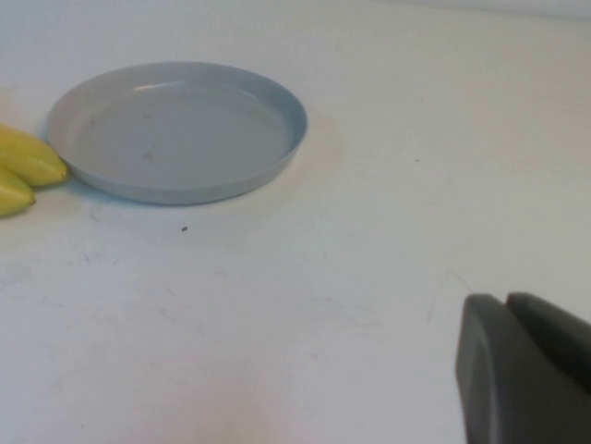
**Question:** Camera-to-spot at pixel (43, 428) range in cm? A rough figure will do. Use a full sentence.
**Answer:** The distance between the lens and the spot at pixel (43, 428) is 26 cm.

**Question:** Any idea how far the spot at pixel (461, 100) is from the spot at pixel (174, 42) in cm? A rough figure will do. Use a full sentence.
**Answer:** A string stretched from the spot at pixel (461, 100) to the spot at pixel (174, 42) would measure 30 cm.

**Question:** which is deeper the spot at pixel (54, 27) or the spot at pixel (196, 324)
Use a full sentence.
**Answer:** Of the spot at pixel (54, 27) and the spot at pixel (196, 324), the more remote from the camera is the spot at pixel (54, 27).

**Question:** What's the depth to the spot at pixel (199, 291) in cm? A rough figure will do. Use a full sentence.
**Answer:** Measured from the camera, the spot at pixel (199, 291) is 33 cm away.

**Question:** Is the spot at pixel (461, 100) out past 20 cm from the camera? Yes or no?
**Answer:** Yes.

